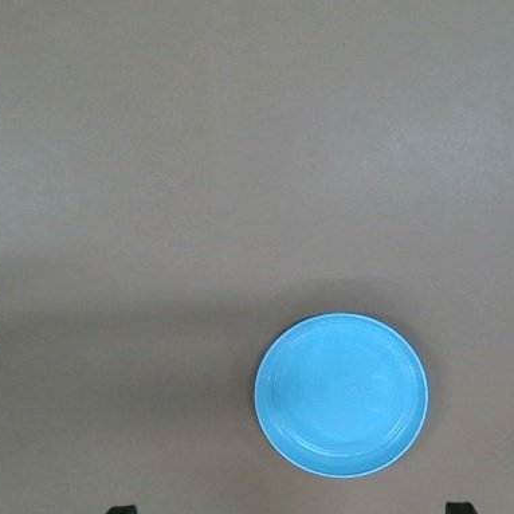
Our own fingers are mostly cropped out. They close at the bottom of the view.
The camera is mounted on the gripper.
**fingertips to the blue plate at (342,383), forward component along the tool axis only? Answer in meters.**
around 0.442 meters

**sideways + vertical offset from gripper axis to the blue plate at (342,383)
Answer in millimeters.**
right: 34 millimeters and down: 61 millimeters

